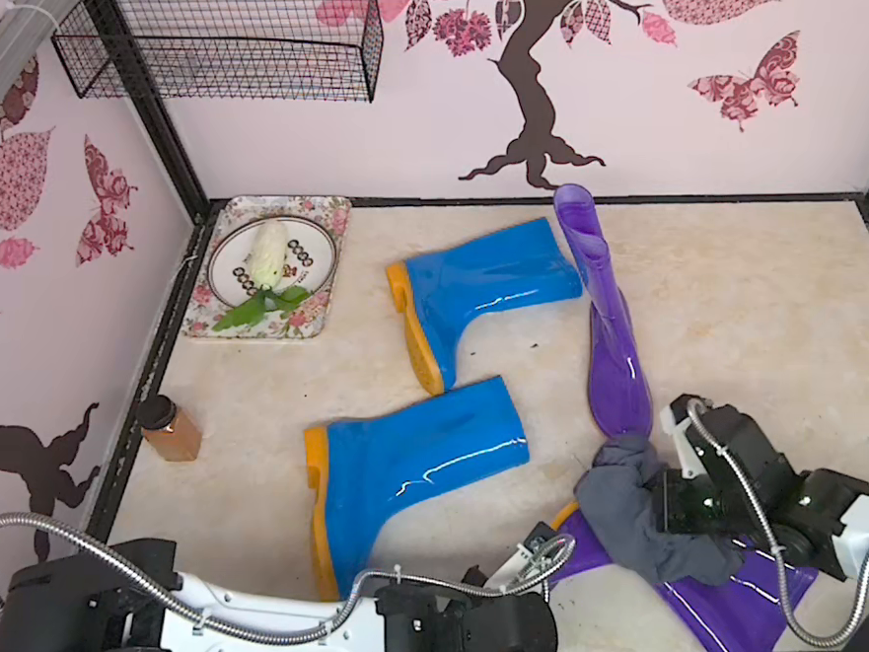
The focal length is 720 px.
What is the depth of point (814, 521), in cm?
60.3
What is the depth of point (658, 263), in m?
1.15
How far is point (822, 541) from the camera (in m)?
0.61
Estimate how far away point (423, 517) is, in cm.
89.0
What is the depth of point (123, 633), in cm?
47.3
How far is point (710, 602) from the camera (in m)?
0.81
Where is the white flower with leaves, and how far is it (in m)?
(268, 245), 1.108 m
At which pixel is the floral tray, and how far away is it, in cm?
(210, 309), 108.6 cm
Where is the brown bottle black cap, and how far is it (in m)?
(173, 433), 0.876 m
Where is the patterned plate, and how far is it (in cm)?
(310, 256), 114.3 cm
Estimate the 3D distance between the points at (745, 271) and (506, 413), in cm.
46.2
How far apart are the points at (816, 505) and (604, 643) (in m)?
0.32
